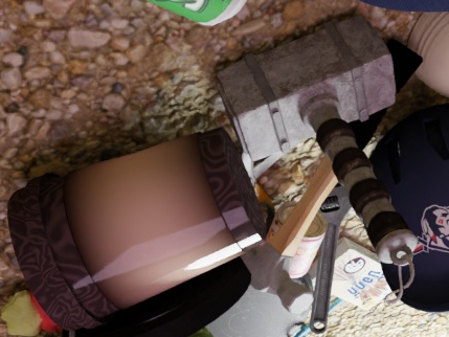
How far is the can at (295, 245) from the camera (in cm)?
120.7
